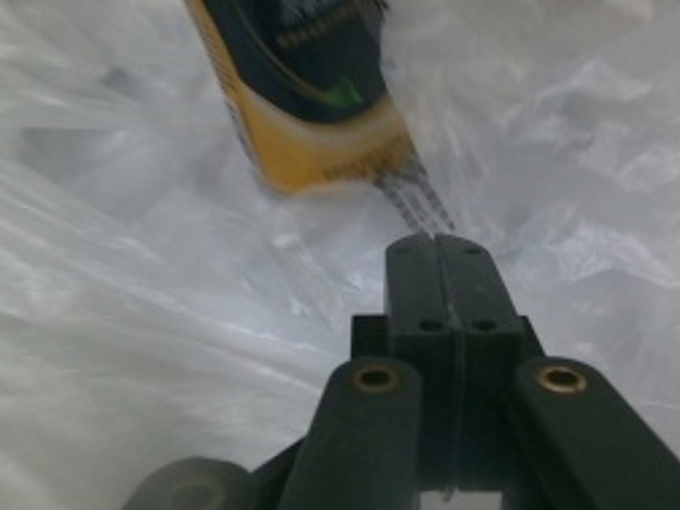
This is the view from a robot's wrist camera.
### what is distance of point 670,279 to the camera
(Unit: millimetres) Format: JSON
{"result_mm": 159}

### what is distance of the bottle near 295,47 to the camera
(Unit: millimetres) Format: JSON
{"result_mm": 146}

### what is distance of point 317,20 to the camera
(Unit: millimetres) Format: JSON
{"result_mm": 144}

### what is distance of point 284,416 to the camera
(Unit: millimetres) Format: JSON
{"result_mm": 160}

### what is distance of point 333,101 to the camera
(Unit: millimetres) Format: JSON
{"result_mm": 160}

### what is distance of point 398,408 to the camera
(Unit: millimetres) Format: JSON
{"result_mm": 66}

